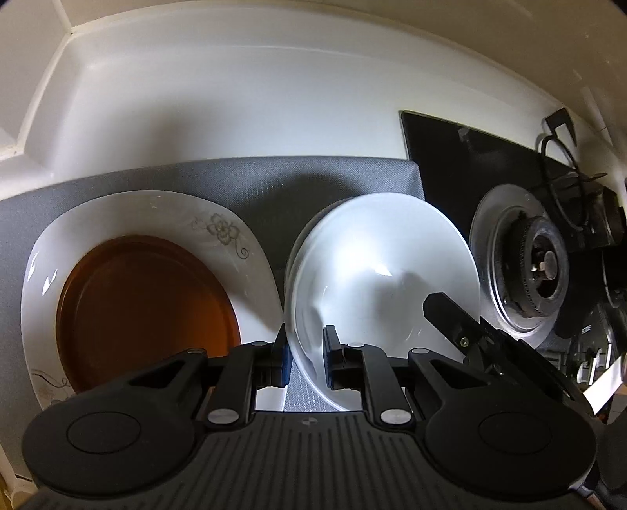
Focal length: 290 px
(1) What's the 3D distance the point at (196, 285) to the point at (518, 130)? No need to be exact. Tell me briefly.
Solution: Best guess: 18 in.
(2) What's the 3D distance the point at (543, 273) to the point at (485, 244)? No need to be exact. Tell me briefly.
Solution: Best guess: 3 in.
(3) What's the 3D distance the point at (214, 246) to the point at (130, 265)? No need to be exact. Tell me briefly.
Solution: Best guess: 3 in.
